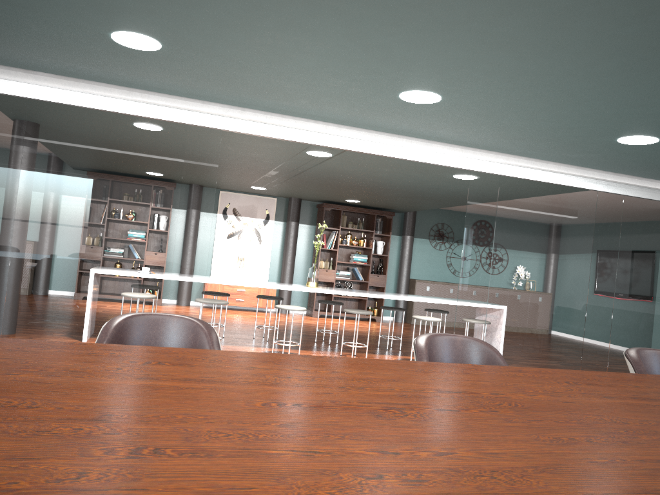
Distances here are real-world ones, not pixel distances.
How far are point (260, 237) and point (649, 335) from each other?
6444mm

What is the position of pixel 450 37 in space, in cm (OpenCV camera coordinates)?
(52, -90, 245)

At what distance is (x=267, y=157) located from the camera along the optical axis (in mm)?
6069

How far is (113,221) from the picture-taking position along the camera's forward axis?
3.92 metres

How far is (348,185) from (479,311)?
10.9 feet

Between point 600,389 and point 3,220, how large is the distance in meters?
3.61

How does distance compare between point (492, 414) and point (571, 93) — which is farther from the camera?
point (571, 93)

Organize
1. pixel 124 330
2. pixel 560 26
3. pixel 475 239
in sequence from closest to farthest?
pixel 124 330 < pixel 560 26 < pixel 475 239

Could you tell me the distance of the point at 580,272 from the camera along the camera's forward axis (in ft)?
16.4

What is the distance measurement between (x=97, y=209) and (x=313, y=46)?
2033mm

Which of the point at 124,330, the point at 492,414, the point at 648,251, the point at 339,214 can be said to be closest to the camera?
the point at 492,414

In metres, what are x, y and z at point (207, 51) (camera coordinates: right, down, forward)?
(-0.63, -1.01, 2.95)

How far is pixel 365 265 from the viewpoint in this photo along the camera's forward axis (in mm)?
10101

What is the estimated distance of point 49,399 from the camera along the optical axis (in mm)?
1102

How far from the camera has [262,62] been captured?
3029mm

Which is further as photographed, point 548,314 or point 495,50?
point 548,314

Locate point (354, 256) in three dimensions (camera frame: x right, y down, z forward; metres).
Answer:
(0.44, 0.17, 10.15)

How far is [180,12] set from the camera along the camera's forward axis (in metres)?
2.49

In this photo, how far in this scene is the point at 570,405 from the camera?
5.11ft

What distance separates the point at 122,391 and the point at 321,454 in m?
0.50

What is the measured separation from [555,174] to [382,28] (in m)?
3.01

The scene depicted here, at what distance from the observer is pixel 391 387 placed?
5.05ft

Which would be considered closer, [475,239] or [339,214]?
[475,239]
